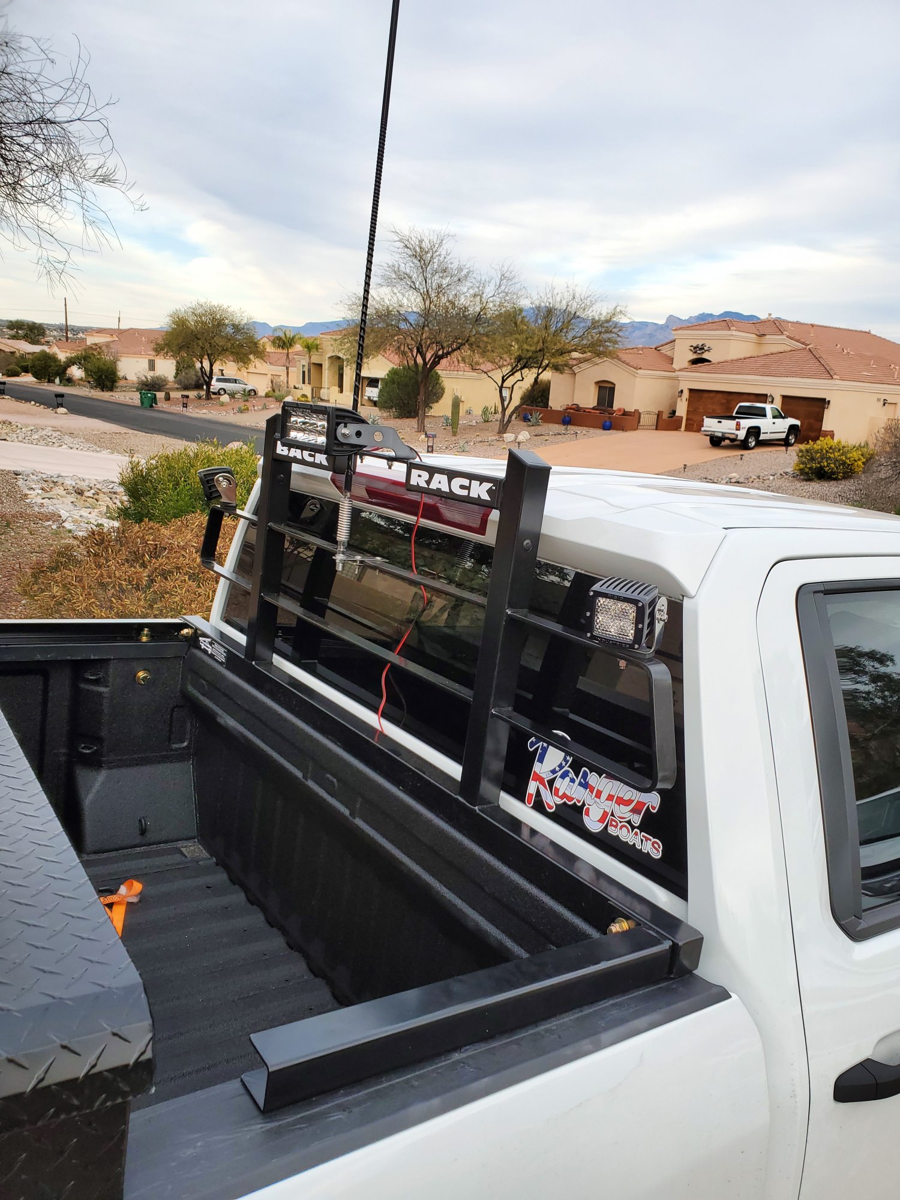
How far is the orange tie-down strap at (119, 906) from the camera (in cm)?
289.6
